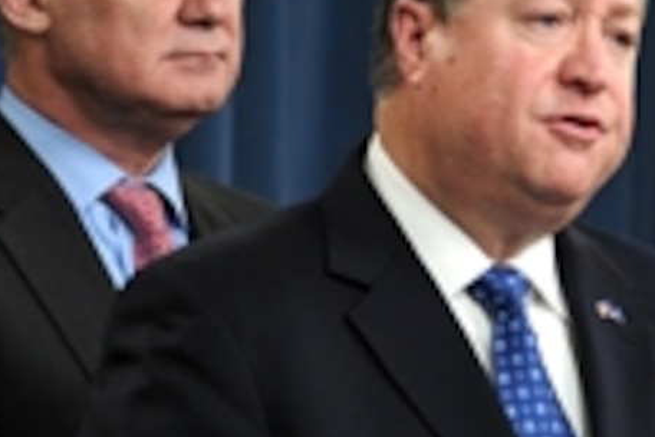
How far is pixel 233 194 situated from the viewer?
7.60 meters

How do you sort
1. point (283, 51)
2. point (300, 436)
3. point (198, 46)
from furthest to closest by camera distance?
point (283, 51) > point (198, 46) > point (300, 436)

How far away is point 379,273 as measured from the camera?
6.09m

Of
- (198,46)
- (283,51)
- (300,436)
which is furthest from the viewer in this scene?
(283,51)

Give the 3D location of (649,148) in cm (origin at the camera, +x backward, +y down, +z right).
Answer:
(-1056, -11, 52)

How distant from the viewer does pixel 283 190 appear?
9938mm

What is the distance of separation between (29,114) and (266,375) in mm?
1377

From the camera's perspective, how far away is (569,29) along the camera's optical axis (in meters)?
6.24

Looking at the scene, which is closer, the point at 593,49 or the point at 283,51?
the point at 593,49

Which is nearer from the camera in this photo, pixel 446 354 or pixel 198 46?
pixel 446 354

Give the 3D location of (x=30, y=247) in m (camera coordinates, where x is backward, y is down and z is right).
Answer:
(-6.83, 0.03, -0.31)

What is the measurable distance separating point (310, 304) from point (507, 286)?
0.27 m

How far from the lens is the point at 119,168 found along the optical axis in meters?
7.17

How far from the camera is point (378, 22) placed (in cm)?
656

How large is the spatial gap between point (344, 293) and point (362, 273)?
0.11 ft

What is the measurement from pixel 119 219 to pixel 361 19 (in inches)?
119

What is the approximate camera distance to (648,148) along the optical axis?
10.6 meters

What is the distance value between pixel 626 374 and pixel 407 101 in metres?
0.37

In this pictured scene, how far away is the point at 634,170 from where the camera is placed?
416 inches

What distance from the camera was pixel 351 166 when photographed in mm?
6309

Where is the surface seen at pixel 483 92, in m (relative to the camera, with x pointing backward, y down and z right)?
(-6.23, -0.12, 0.15)

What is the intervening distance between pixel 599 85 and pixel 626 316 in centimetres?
25

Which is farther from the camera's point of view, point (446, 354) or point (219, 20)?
point (219, 20)
